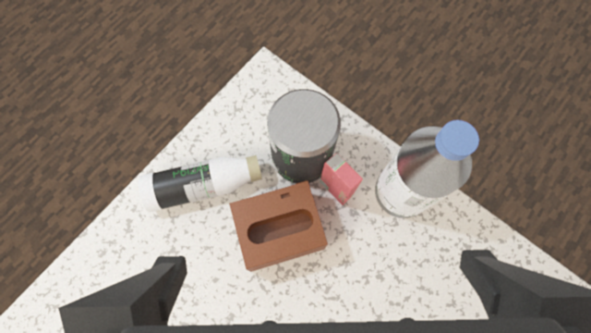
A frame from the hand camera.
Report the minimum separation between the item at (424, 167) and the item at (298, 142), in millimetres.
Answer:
60 millimetres.
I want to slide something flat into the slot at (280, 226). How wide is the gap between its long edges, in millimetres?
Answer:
23 millimetres.
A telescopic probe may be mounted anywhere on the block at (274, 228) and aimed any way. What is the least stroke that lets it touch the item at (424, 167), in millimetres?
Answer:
79 millimetres.
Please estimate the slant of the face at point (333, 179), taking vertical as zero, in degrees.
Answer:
0°.
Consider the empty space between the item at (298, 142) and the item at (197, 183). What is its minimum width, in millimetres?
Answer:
17 millimetres.
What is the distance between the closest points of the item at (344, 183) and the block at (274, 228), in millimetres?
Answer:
21 millimetres.
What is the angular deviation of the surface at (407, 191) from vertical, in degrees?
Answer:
0°.
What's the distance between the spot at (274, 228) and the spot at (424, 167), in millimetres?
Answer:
182 millimetres.
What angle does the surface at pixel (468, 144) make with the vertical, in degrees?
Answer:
90°.
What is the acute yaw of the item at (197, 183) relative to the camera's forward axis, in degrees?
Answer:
74°.
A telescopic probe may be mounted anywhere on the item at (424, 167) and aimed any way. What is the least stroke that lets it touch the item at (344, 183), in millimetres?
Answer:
28 millimetres.
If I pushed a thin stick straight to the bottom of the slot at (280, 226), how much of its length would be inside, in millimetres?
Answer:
28 millimetres.
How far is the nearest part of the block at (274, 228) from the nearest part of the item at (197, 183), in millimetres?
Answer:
20 millimetres.
